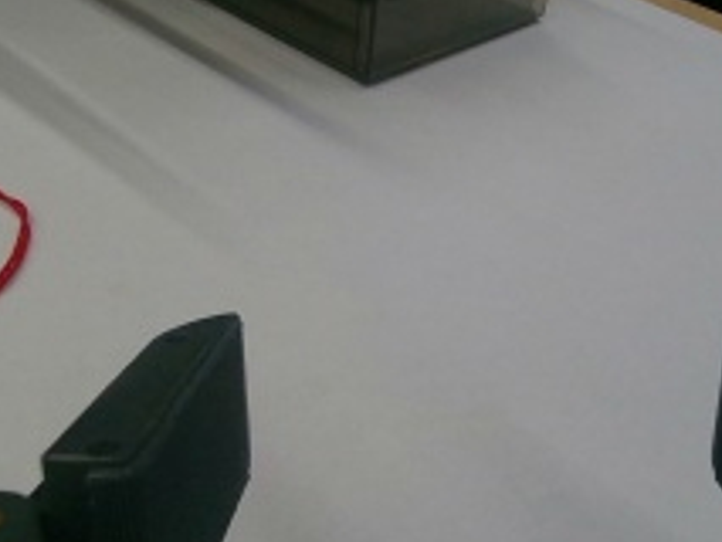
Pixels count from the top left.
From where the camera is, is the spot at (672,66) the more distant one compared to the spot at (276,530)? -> yep
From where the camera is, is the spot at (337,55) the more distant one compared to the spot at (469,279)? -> yep
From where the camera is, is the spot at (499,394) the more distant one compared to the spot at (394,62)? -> nope
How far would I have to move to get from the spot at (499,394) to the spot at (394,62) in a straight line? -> 0.175 m
